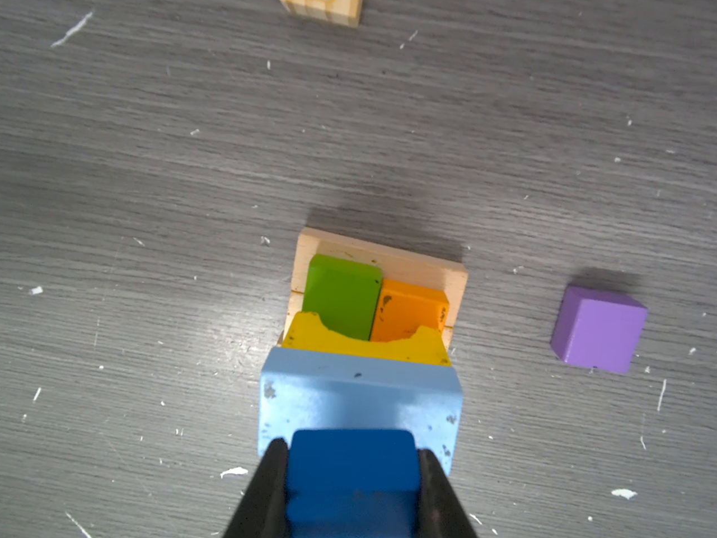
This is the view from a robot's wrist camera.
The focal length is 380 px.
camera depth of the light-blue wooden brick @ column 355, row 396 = 11 cm
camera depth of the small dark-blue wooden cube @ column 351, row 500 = 8 cm
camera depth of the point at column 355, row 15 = 14 cm
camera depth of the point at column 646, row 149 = 16 cm
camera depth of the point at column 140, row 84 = 16 cm
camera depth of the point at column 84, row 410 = 21 cm
